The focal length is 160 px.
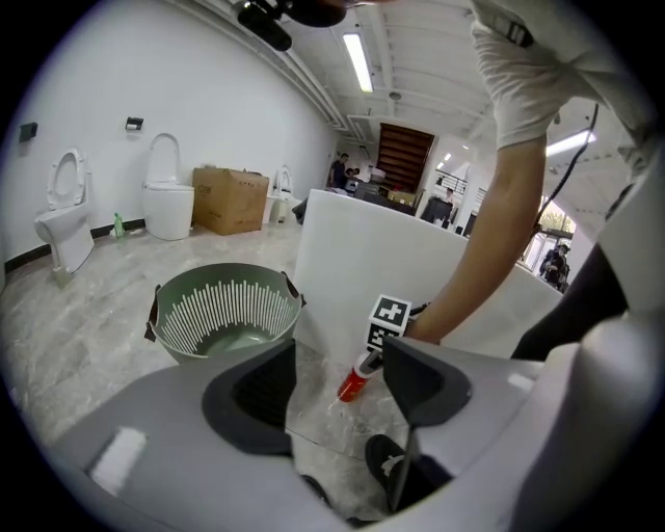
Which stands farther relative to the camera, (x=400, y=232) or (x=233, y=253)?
(x=233, y=253)

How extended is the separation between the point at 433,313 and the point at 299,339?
0.537 metres

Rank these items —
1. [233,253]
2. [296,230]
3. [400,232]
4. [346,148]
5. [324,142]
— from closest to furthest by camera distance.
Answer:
[400,232]
[233,253]
[296,230]
[324,142]
[346,148]

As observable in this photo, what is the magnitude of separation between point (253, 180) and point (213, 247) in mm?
809

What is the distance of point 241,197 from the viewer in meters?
1.363

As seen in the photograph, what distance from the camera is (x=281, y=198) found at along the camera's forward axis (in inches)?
88.06

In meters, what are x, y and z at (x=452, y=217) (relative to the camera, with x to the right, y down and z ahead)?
(2.541, -1.015, 2.880)

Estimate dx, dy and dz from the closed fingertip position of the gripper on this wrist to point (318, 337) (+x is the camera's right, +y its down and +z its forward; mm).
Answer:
(-73, 221, 442)

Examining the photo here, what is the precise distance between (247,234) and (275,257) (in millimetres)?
630

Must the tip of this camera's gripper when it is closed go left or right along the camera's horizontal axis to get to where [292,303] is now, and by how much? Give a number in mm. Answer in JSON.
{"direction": "left", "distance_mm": 133}

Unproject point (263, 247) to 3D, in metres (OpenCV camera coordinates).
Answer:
(-0.660, -0.149, 1.345)

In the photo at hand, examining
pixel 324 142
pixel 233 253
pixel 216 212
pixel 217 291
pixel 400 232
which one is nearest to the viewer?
pixel 400 232

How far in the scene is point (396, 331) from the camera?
243 mm

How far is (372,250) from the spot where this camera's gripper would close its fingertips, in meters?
0.306

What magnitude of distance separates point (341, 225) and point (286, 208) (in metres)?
2.287

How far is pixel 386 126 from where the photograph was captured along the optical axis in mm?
2873

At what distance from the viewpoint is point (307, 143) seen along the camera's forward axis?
285.0cm

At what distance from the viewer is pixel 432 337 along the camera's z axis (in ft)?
0.765

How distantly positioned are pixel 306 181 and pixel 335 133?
5.793 ft

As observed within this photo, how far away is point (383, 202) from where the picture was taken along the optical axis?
2706 mm

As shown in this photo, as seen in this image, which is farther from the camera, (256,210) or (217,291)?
(256,210)

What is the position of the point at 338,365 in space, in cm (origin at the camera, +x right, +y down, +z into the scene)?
(0.9, 39.2, 54.4)

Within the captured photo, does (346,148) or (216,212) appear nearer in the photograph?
(216,212)

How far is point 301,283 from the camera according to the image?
1.692ft

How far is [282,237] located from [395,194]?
2474 millimetres

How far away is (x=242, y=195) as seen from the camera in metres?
1.360

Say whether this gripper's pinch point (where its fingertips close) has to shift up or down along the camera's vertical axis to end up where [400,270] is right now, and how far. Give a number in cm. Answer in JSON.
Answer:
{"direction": "up", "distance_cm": 3.7}
